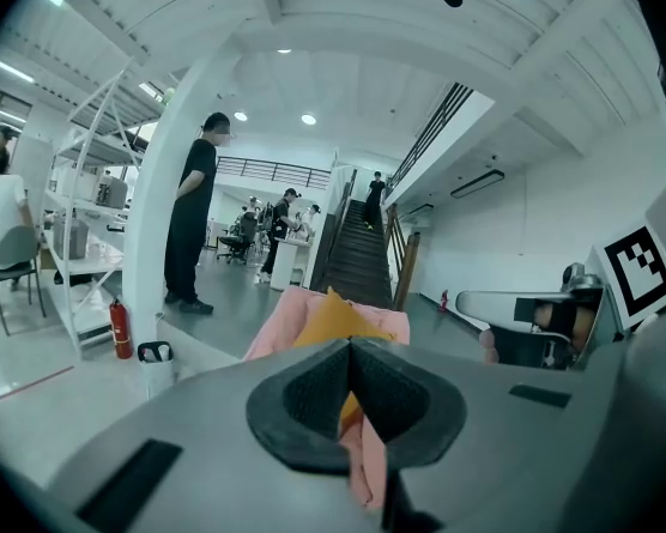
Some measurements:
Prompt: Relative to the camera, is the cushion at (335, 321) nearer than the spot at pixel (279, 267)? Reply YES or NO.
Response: YES

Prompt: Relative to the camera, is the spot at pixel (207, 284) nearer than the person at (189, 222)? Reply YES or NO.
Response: NO

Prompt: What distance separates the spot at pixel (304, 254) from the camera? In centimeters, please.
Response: 293.5 cm

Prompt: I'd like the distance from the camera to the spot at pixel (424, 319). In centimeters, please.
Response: 281.3 cm

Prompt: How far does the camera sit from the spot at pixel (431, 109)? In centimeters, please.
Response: 369.5 cm

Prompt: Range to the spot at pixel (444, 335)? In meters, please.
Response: 2.248 m

